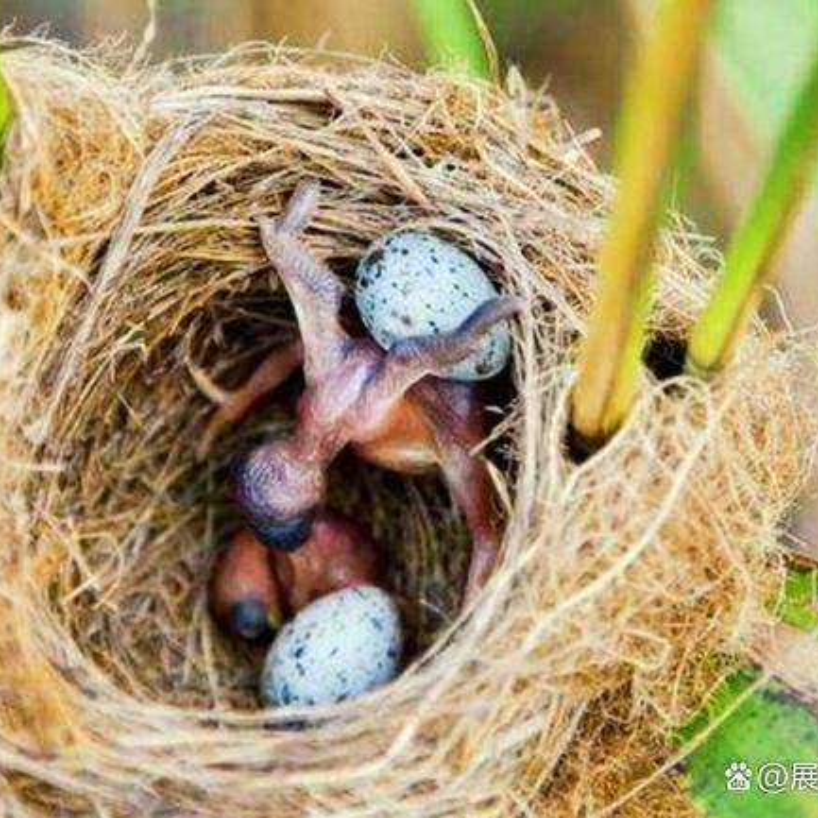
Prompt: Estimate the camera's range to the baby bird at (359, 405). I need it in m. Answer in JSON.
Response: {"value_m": 0.35}

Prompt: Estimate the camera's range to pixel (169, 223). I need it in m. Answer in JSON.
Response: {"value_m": 0.34}

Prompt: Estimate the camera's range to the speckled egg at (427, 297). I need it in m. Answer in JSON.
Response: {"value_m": 0.34}

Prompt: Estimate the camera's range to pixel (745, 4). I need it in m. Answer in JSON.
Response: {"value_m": 0.34}

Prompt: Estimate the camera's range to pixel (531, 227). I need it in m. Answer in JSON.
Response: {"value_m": 0.34}

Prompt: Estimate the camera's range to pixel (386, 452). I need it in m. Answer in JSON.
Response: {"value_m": 0.35}

